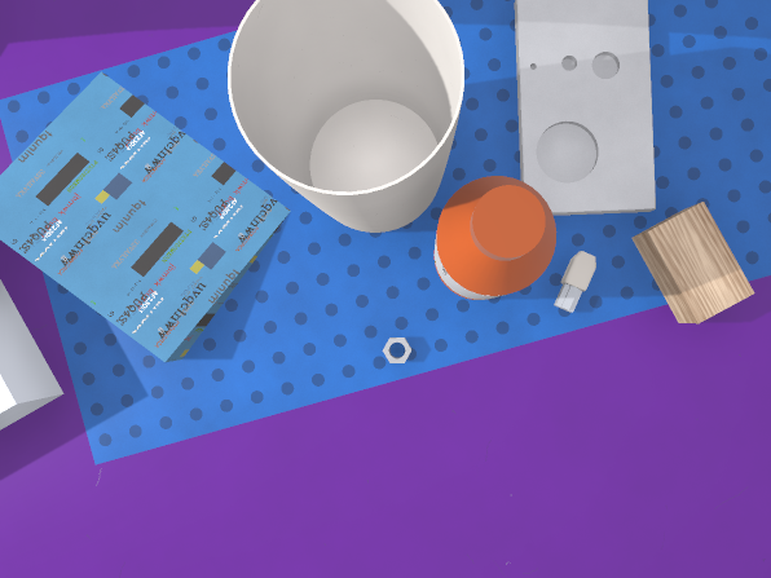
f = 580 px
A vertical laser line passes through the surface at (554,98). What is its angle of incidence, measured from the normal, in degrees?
0

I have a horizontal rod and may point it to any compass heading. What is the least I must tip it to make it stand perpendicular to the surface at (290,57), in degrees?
2

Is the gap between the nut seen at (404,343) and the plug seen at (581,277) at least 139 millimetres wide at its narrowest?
no

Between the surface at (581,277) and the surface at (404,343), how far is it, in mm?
118

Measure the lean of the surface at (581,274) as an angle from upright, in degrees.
89

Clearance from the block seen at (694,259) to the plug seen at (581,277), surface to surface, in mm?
29

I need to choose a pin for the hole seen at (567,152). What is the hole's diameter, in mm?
39

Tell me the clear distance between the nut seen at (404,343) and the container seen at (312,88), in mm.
68

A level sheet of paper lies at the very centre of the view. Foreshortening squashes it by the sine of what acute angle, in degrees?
85

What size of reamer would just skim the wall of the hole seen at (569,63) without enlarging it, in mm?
10

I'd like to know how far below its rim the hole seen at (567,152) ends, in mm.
5

